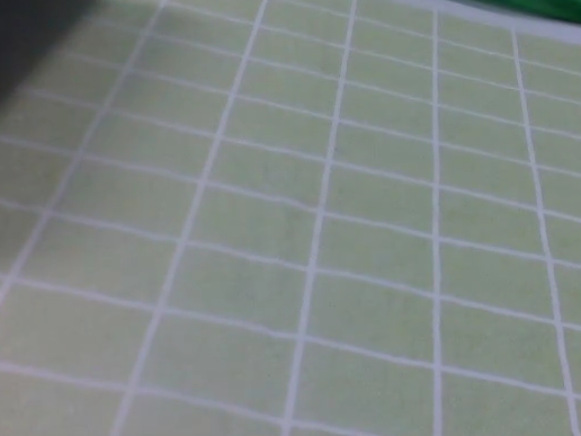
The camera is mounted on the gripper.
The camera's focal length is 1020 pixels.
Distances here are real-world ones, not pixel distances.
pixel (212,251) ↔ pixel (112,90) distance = 0.12 m
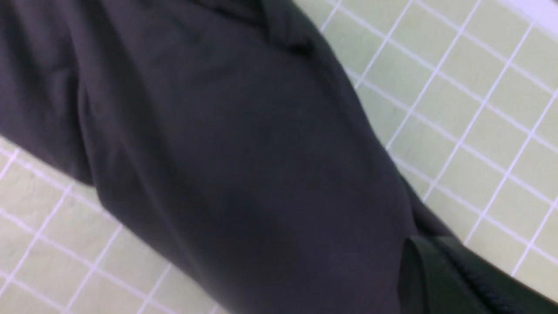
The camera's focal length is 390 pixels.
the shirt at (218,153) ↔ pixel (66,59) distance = 0.13 m
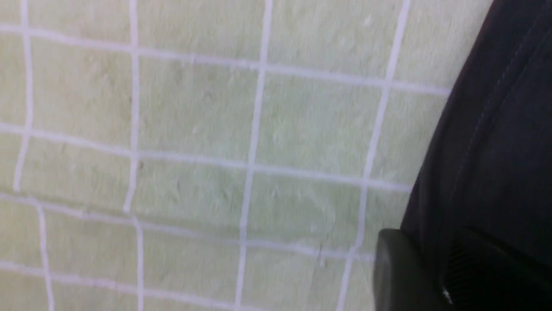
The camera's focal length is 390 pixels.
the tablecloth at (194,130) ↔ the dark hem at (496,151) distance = 0.12 m
